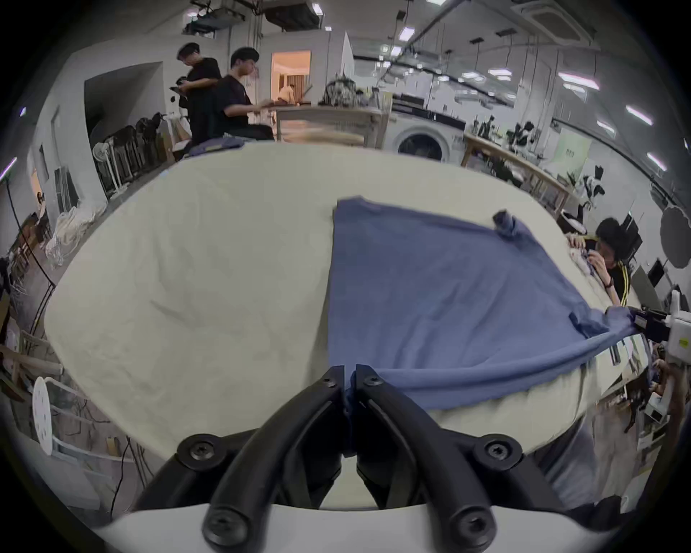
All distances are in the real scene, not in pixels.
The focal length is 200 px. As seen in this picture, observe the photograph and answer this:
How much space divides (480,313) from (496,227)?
0.345 metres

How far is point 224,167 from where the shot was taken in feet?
1.807

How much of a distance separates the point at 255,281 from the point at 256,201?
0.767 feet

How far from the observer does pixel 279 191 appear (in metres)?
0.453

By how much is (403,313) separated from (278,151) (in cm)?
80.4

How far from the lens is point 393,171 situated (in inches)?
25.48

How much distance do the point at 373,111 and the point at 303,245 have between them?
1443 millimetres

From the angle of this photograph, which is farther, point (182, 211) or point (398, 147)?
point (398, 147)

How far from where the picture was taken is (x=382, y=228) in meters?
0.390

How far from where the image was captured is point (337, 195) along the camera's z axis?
1.523ft

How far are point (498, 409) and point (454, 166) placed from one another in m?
1.097

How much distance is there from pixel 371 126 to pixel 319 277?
5.336 ft

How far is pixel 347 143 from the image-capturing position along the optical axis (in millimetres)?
1431

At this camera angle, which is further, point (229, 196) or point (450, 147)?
point (450, 147)

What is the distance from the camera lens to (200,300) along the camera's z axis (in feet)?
0.790

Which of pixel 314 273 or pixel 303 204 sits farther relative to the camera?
pixel 303 204

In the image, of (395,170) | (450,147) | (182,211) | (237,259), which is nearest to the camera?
(237,259)

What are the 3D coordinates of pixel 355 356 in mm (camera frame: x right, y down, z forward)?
(11, 92, 227)

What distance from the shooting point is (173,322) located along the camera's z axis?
8.32 inches

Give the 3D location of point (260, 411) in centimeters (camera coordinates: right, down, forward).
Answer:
(-8.9, 14.1, 17.2)

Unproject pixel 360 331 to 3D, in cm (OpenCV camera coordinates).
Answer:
(1.8, 6.7, 24.9)

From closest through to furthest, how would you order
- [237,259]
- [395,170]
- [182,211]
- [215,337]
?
[215,337], [237,259], [182,211], [395,170]

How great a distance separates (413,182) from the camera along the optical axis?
60.1cm
